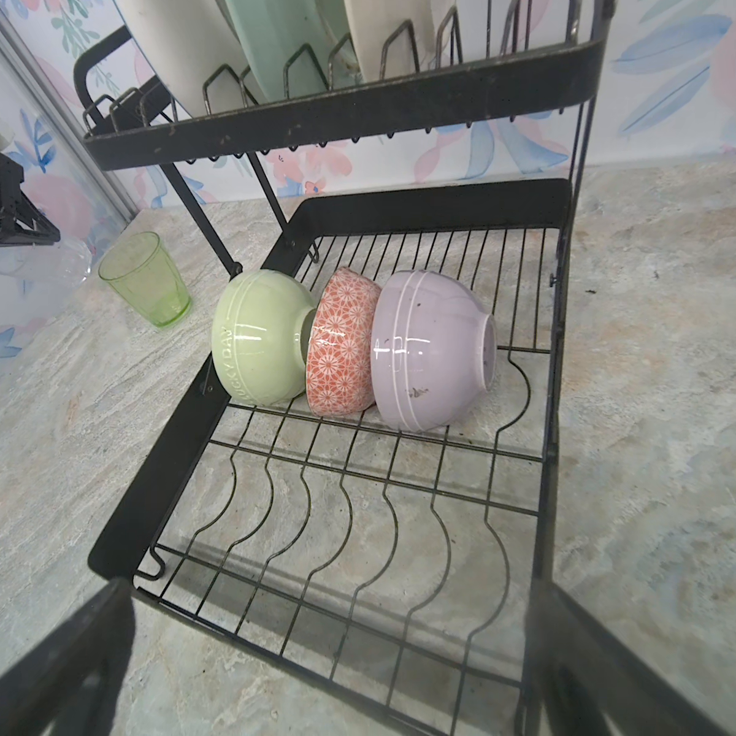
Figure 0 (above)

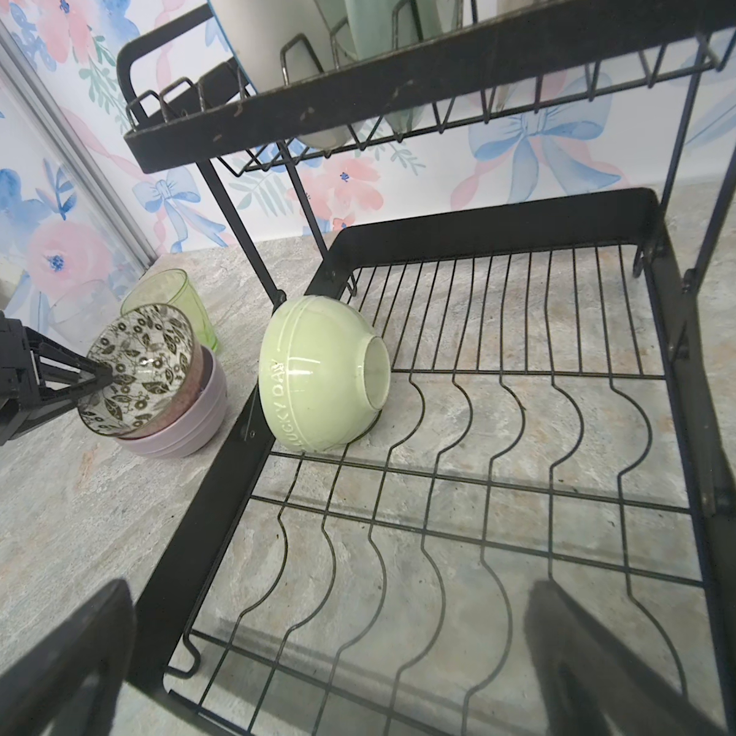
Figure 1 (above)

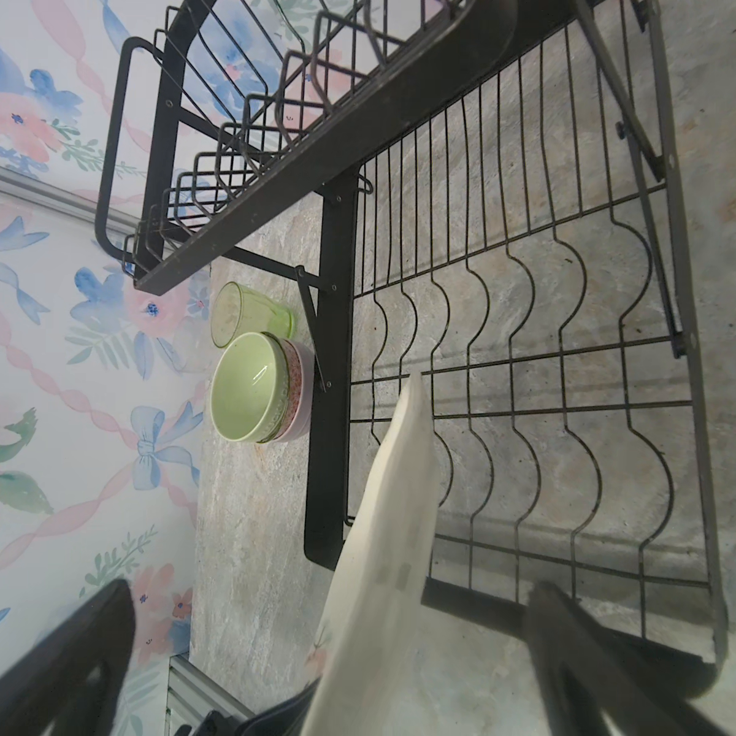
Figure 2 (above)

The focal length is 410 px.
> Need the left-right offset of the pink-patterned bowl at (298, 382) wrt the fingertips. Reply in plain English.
2.8 centimeters left, roughly.
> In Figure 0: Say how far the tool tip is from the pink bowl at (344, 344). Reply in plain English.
20.2 centimeters in a straight line.
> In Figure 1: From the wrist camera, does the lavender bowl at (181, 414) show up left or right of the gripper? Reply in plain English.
Should be left.
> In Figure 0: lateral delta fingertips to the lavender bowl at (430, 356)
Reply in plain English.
Something like 6.5 centimeters right.
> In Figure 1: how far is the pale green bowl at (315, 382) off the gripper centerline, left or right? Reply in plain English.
0.7 centimeters left.
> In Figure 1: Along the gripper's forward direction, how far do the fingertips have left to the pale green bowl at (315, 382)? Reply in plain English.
17.3 centimeters in the pointing direction.
